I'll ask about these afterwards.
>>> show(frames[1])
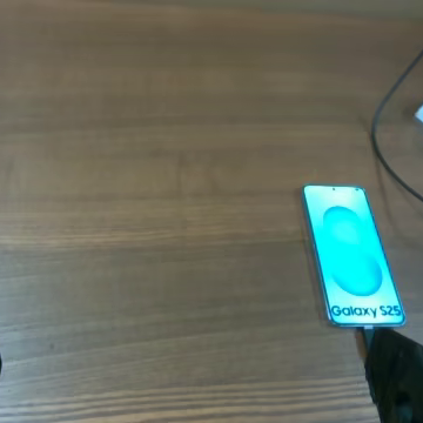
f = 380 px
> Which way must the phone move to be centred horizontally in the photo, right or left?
left
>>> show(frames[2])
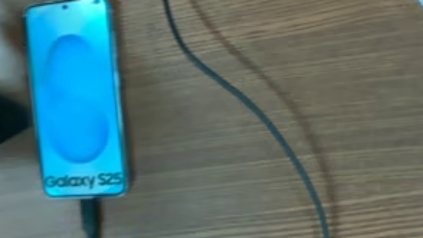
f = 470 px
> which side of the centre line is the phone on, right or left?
left
